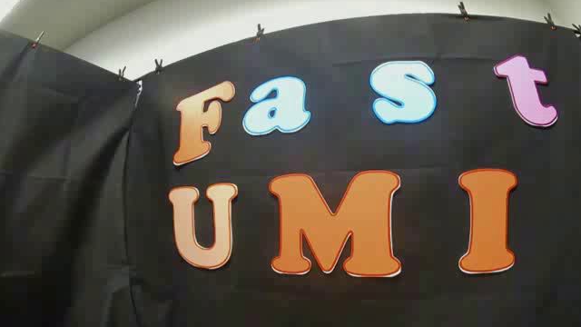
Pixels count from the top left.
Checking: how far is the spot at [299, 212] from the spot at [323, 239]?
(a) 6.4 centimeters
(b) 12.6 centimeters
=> b
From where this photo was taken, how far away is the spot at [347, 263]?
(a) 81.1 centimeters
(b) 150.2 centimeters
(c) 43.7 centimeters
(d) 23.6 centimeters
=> a
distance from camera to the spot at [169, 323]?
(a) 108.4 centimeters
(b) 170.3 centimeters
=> a
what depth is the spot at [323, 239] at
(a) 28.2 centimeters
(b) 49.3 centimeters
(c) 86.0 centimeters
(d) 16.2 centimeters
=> c
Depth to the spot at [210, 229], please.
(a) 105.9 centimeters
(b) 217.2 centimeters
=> a
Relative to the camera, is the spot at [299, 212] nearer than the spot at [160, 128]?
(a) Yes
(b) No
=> a
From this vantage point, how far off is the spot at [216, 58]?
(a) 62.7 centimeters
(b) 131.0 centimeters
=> b
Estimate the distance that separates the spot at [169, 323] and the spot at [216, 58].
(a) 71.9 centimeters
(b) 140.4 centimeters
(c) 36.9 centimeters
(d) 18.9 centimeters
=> b
